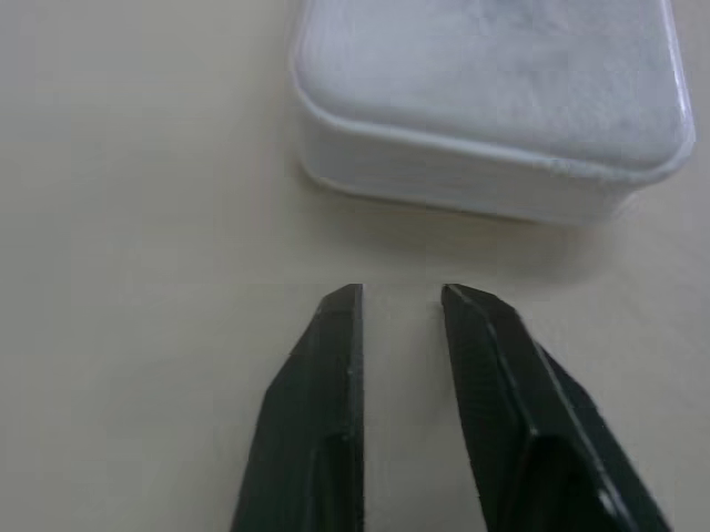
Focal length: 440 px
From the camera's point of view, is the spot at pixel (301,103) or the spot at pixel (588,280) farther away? The spot at pixel (588,280) sits farther back.
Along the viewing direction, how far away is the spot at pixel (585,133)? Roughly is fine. The spot at pixel (585,133) sits about 8 cm away.
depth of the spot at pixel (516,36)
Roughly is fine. Approximately 9 cm.
